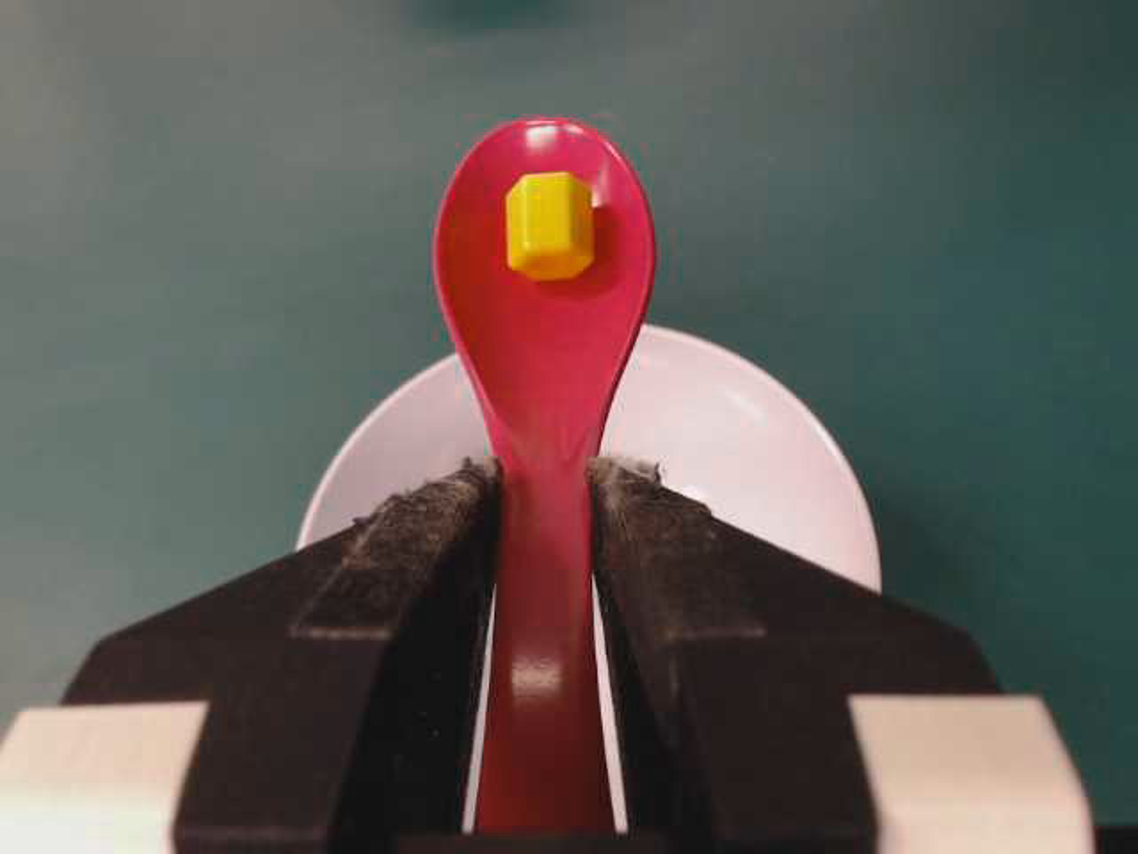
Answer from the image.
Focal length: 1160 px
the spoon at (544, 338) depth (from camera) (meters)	0.152
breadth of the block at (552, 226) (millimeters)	11
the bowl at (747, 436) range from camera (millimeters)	335
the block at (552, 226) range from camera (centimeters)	14.8
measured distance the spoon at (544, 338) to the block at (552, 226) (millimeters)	15
